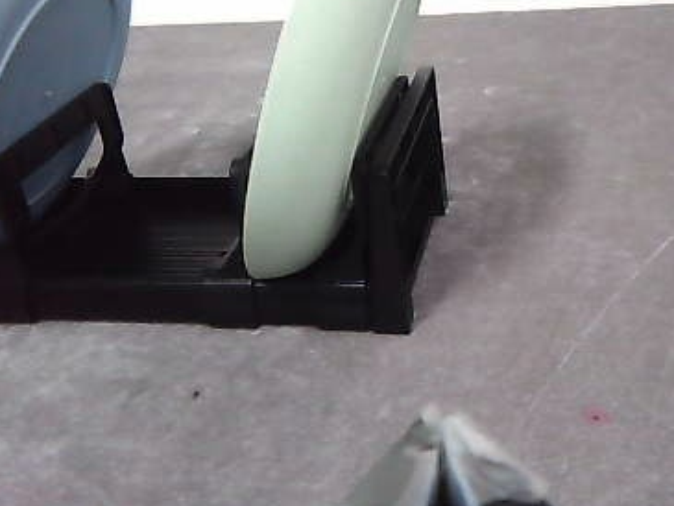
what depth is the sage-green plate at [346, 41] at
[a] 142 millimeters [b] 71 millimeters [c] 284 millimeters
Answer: c
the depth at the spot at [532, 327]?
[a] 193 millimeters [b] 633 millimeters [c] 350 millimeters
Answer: c
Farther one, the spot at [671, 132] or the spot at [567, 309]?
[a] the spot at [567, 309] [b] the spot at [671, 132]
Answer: b
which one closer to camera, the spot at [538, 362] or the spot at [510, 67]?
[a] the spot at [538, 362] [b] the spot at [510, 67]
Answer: a
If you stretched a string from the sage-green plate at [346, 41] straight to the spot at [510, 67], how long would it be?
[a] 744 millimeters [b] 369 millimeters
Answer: b
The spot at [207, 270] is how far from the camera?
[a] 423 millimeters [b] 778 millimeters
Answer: a
